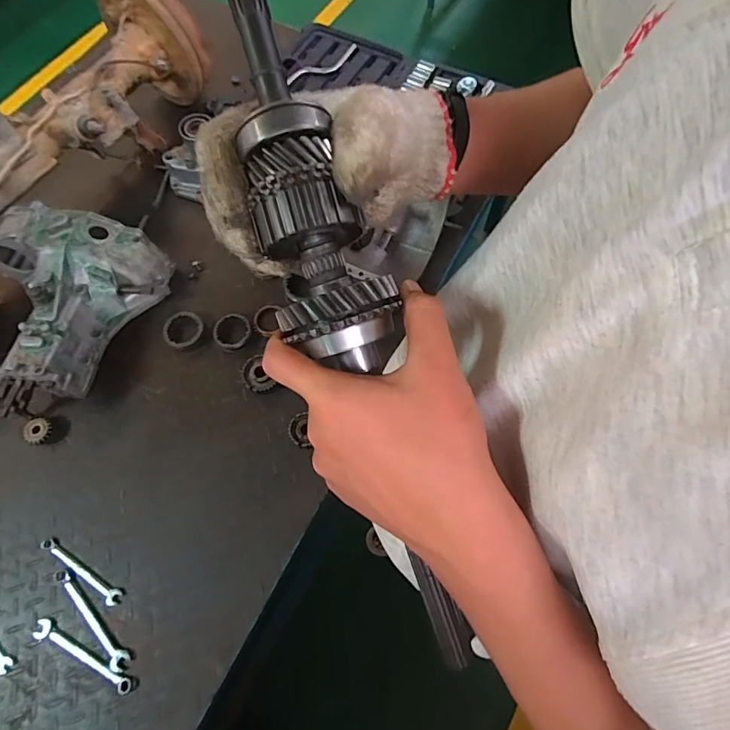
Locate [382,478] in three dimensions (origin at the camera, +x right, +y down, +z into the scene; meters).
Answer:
(0.008, 0.053, 0.205)

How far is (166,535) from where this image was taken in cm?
67.2

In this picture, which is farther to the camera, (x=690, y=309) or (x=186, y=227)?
(x=186, y=227)

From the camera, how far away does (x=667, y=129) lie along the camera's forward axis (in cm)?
17.9

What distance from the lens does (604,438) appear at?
17.6 cm

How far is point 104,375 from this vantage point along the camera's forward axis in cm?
78.2

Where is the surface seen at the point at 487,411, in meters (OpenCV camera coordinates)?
(0.067, 0.026, 0.240)

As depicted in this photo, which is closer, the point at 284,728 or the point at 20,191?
the point at 20,191

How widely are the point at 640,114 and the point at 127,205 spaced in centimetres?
106.6

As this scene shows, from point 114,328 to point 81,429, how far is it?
0.604 feet

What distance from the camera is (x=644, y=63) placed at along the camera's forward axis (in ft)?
0.64

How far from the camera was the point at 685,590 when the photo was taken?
152 millimetres

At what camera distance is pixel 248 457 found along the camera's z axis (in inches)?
28.29

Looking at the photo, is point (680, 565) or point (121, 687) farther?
point (121, 687)

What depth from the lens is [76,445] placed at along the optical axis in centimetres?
74.4

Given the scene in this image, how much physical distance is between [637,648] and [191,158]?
0.97 meters

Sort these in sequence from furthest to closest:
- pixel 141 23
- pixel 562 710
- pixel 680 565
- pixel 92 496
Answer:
pixel 141 23 > pixel 92 496 > pixel 562 710 > pixel 680 565

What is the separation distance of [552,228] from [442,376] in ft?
0.32

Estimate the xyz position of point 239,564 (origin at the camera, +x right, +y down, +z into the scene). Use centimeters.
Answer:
(-18.7, 29.8, 65.6)

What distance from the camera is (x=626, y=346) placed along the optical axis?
0.18 m

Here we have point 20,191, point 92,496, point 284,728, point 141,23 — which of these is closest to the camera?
point 92,496

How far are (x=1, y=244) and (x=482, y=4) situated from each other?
2.19 metres

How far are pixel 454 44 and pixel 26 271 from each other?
2.08 metres
